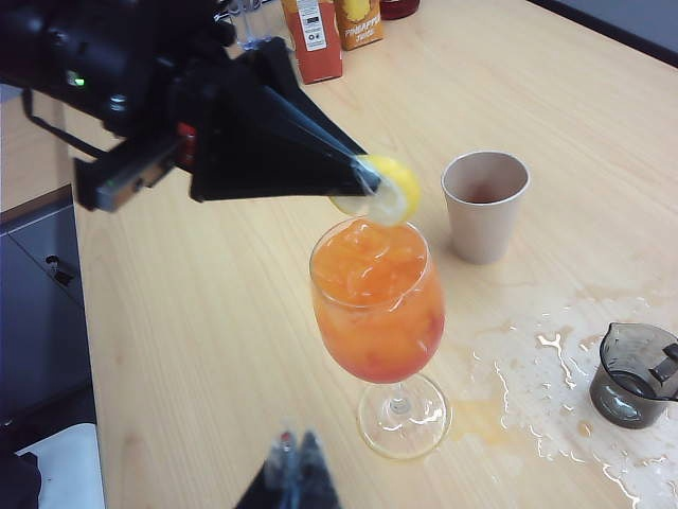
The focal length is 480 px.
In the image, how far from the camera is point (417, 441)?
385mm

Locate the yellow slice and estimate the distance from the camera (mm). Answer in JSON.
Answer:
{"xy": [388, 191], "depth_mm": 228}

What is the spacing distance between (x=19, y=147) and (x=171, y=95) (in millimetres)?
1088

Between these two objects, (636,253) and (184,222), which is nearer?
(636,253)

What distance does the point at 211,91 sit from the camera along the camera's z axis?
0.622 ft

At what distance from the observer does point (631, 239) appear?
47.8 cm

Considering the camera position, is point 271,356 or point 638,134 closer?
point 271,356

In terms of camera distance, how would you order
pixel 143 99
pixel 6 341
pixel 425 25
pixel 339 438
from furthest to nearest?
pixel 6 341, pixel 425 25, pixel 339 438, pixel 143 99

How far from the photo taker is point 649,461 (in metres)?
0.35

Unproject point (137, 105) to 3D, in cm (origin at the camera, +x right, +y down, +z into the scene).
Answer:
(-8.5, -6.0, 19.9)

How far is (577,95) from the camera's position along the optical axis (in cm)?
64.4

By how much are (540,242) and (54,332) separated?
1.13 m

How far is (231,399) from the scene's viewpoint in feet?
1.44

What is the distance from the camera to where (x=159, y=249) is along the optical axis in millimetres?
589

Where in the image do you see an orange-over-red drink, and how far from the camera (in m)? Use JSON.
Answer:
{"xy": [373, 278], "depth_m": 0.251}

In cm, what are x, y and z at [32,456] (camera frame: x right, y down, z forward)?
(-28.2, 18.3, 43.4)

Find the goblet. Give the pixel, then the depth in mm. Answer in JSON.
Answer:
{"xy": [379, 329], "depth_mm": 244}

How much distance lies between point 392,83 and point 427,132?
5.60 inches

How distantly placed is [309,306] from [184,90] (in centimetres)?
32.7

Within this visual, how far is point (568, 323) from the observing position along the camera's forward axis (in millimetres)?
430
